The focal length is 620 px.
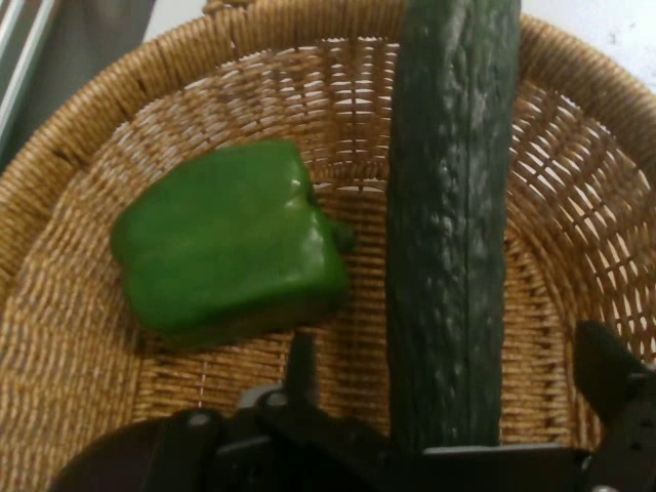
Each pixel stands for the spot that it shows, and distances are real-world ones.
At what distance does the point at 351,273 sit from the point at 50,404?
13.1 centimetres

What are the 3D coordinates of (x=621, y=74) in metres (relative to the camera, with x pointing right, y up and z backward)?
(0.101, 0.059, -0.217)

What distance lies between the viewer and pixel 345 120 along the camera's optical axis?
284 millimetres

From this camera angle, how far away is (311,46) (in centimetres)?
26.3

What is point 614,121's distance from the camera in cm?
22.4

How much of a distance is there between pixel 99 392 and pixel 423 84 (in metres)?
0.175

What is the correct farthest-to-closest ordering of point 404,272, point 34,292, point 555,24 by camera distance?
point 555,24 > point 34,292 > point 404,272

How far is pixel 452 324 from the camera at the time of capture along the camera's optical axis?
0.184 meters

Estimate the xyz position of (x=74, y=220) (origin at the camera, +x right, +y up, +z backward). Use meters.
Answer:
(-0.101, 0.010, -0.249)

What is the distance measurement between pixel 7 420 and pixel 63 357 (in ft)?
0.097

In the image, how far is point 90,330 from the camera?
0.830 feet

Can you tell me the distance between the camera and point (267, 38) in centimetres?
25.8

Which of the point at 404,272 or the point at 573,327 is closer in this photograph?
the point at 404,272

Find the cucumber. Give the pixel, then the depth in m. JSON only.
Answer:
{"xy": [452, 226], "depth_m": 0.185}

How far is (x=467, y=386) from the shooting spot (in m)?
0.182

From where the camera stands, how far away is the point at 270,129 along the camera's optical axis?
28.3 centimetres

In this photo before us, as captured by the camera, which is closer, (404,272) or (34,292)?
(404,272)

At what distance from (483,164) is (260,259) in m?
0.082
